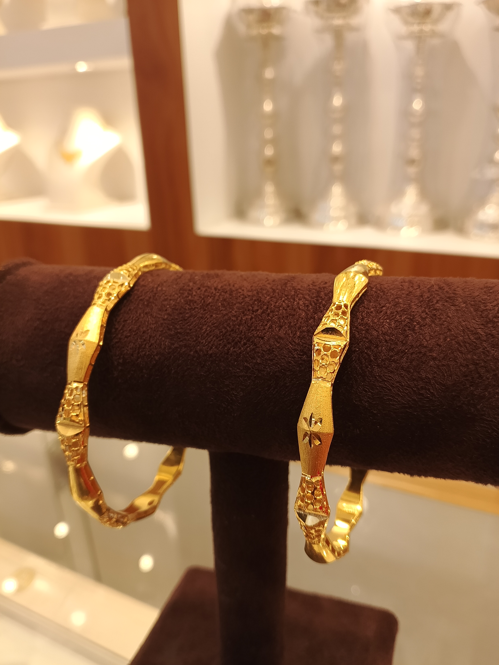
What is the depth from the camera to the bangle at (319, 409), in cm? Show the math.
Edges: (346, 268), (323, 562)
Actual size parallel to the image plane ≈ 6.9 cm
Size in the image = √((346 − 323)² + (562 − 268)²) = 295 px
Focal length ≈ 520 px
Depth = focal length × actual size / size in the image = 520 × 6.9 / 295 = 12.2 cm
